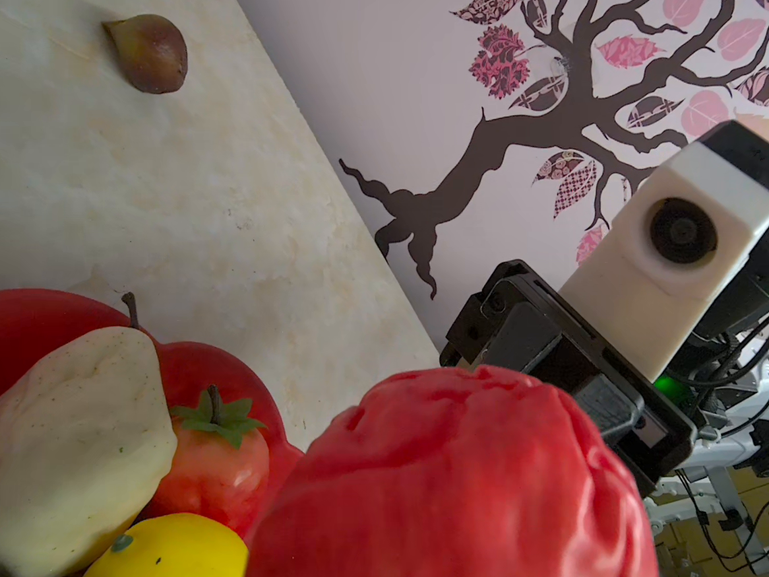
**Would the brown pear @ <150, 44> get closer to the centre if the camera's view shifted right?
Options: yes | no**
no

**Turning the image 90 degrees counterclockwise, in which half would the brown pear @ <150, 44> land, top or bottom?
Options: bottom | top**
bottom

